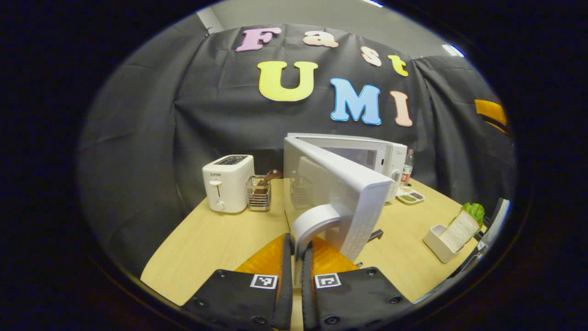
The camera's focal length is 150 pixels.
**How far is pixel (187, 114) located from pixel (239, 105), in cm? Just the number.**
33.3

**Tell me the distance from the viewpoint to pixel (299, 128). (Unit: cm) Just the number.**
77.3

**Say how much deeper pixel (282, 100) sits than pixel (388, 221). (Unit: cm) Just the number.**
32.5

**Find the distance between pixel (282, 100) and pixel (299, 128). (Unit: cm) Just the number.**
20.1

**Of pixel (403, 191) and pixel (239, 105), which sits deeper in the scene?**
pixel (239, 105)

**Find the depth of pixel (187, 114). (Unit: cm) Just the number.**
64.0

